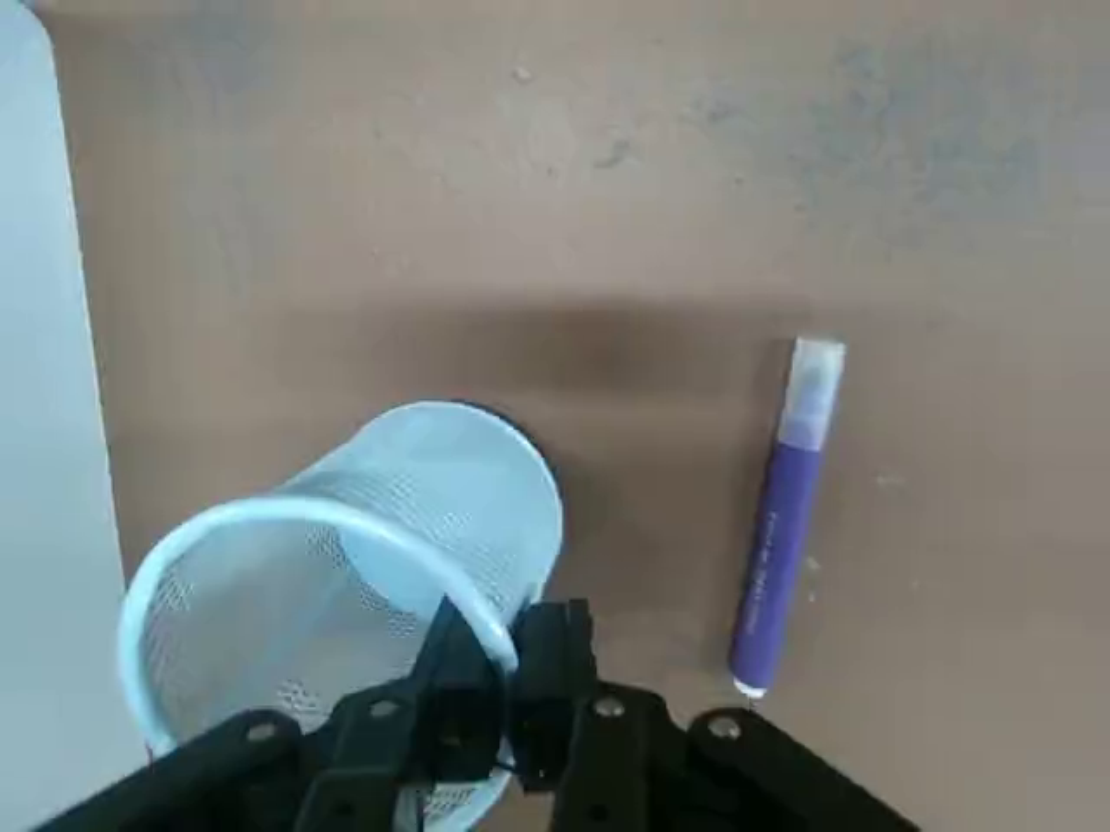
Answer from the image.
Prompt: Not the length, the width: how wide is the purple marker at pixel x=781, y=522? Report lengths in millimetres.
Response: Around 17 millimetres across.

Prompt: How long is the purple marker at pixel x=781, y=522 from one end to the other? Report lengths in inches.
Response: Probably 5.2 inches.

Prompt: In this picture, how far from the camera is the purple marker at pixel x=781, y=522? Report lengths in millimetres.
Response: Estimated at 230 millimetres.

